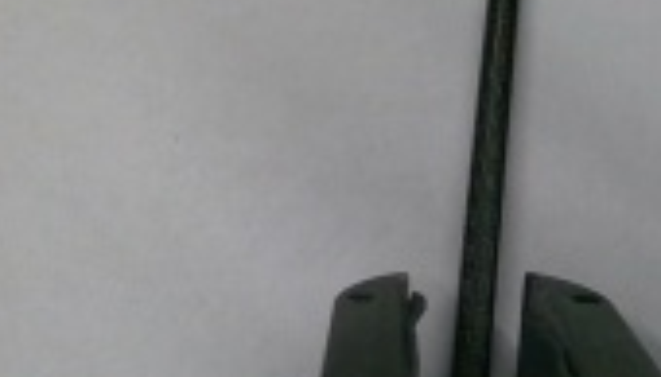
Tell me the distance from the viewpoint to the spot at pixel (95,320). Answer in a sentence. It's roughly 11.7 cm from the lens.
In this image, is the spot at pixel (382,223) over 20 cm away from the camera? nope
Is the distance from the camera to the spot at pixel (347,312) greater than the distance to the spot at pixel (130,375)? nope
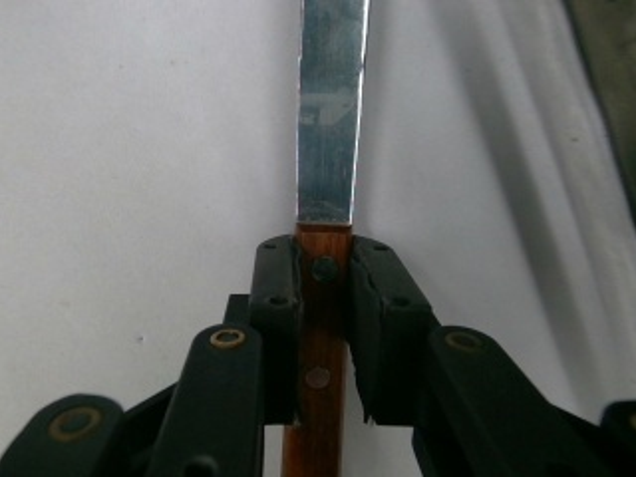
Tell me the distance from the viewpoint to the spot at pixel (138,68). Answer in a sentence. It's roughly 9.9 cm from the lens.
In this image, is the spot at pixel (44,66) over 6.6 cm away from the camera? yep
Is the distance from the camera to the spot at pixel (217,187) greater than the distance to the spot at pixel (410,322)? yep
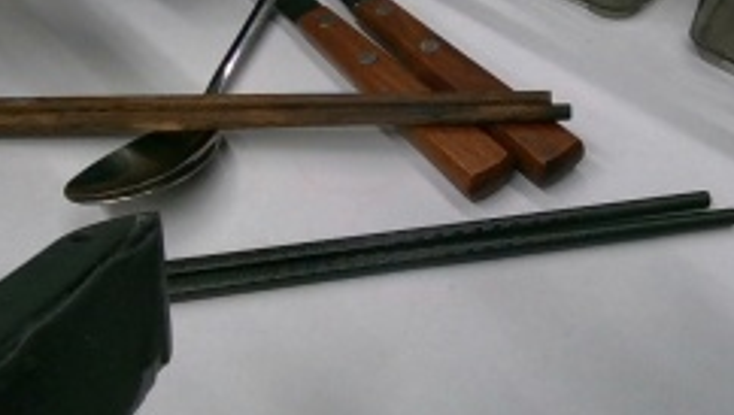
Tell me the distance from the viewpoint to the spot at pixel (453,37). Answer in a sentence. It's roughly 22.2 cm from the lens.
In this image, is the spot at pixel (326,377) over 40 cm away from the camera? nope
Is the distance from the camera to the spot at pixel (495,116) greater than the distance to the spot at pixel (686,258)? yep
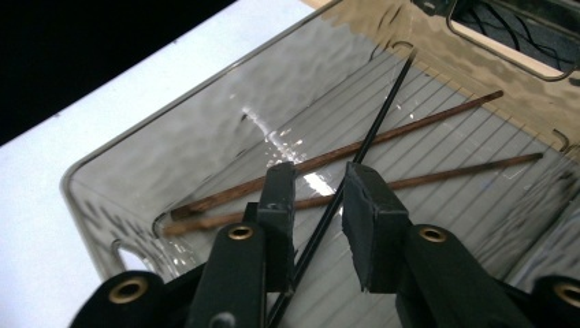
Tell me the distance from the viewpoint to the spot at pixel (554,222). Answer in a sentence. It's roughly 17.4 cm from the lens.
In this image, is the spot at pixel (319,37) over 42 cm away from the camera? nope
Is the distance from the camera to the spot at pixel (281,231) greater than the distance to the spot at pixel (230,213)? nope
